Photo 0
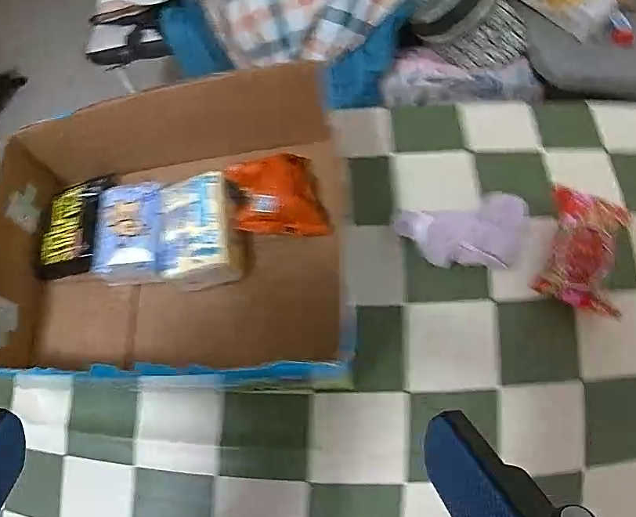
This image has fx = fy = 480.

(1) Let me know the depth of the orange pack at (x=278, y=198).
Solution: 41.0 centimeters
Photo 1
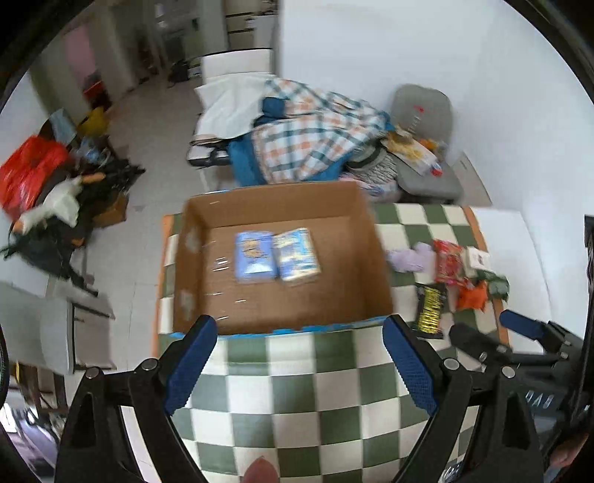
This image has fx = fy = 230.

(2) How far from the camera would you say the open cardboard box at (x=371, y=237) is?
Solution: 37.9 centimeters
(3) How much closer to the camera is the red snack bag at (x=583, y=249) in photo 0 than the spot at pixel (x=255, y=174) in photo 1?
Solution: 64.5 centimeters
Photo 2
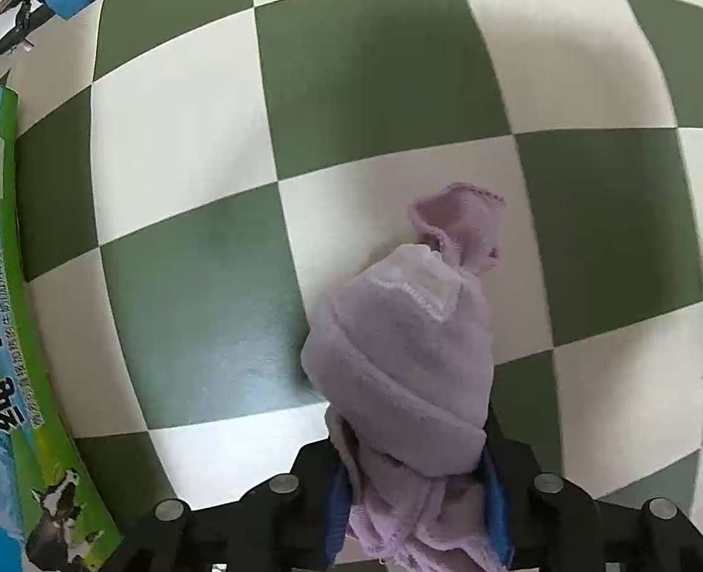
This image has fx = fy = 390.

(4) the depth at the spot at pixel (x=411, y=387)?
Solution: 8.8 centimeters
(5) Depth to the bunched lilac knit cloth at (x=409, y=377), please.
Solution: 8.8 centimeters
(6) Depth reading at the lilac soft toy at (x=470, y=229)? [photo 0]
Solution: 38.3 centimeters
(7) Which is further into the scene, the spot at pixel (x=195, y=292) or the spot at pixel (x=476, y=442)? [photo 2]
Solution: The spot at pixel (x=195, y=292)
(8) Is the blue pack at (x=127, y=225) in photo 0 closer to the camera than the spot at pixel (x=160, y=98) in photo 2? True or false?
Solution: False
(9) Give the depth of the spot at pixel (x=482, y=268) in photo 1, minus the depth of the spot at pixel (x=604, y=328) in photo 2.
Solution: 34.3 centimeters
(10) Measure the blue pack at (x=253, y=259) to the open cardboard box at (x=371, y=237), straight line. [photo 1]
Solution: 21.5 centimeters
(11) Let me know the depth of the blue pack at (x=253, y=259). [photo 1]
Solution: 41.9 centimeters
